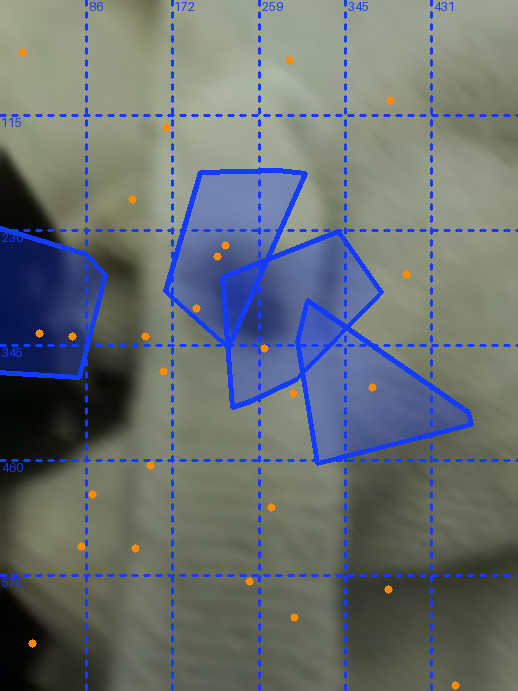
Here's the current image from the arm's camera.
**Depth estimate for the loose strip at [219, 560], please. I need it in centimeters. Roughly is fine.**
Approx. 13 cm.

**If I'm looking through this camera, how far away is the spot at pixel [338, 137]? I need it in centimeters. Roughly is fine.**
Approx. 16 cm.

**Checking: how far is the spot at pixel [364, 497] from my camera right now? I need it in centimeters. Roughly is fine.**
Approx. 15 cm.

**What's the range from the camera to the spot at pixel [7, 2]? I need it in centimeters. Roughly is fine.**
Approx. 18 cm.

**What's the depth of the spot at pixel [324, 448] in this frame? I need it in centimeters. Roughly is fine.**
Approx. 14 cm.

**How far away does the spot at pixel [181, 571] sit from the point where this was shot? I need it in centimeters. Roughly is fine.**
Approx. 13 cm.

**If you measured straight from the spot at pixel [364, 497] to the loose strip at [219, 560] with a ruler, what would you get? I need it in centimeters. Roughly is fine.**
Approx. 3 cm.

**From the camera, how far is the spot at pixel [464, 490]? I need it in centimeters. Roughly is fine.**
Approx. 14 cm.

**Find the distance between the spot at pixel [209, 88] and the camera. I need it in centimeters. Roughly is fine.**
Approx. 16 cm.

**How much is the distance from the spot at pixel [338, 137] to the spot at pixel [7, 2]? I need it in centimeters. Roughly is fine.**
Approx. 7 cm.

